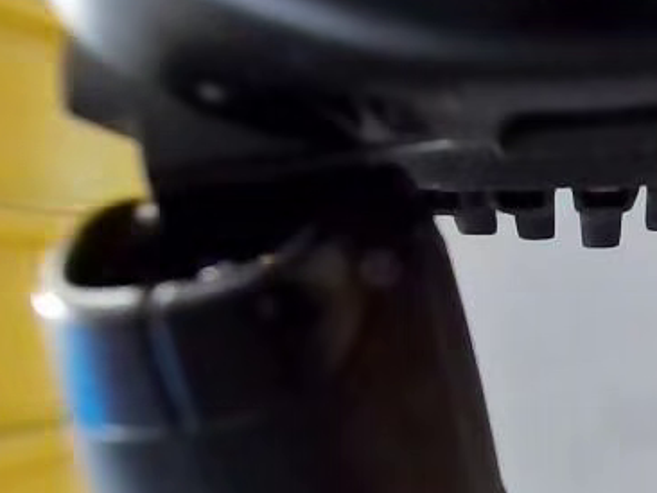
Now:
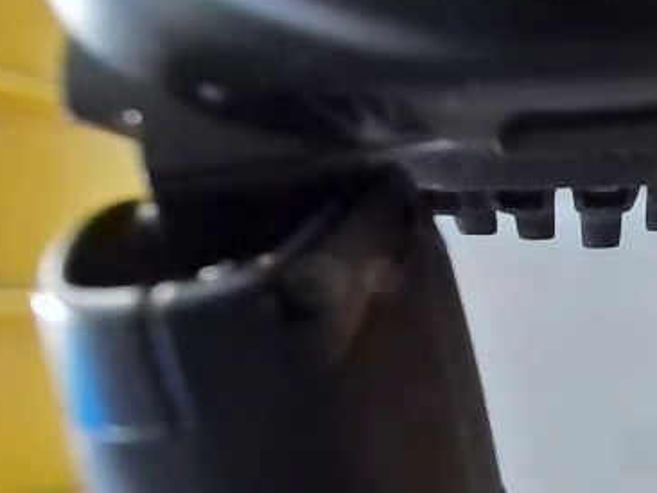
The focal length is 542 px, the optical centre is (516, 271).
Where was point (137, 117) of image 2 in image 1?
on the gripper
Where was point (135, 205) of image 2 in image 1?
on the gripper
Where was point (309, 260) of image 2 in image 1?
on the gripper
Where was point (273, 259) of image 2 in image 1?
on the gripper
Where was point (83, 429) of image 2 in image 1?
on the gripper
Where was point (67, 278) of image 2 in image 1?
on the gripper
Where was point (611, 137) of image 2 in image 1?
on the gripper
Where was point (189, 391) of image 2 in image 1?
on the gripper
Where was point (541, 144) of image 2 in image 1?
on the gripper
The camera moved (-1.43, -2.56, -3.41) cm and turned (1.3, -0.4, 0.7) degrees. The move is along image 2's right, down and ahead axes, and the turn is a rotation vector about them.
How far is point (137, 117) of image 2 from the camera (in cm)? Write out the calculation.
Match in image 1: it moves with the camera, so can't triangulate
Depth by eye ≈ 5.4 cm
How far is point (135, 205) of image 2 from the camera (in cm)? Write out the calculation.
Match in image 1: it moves with the camera, so can't triangulate
Depth by eye ≈ 5.4 cm
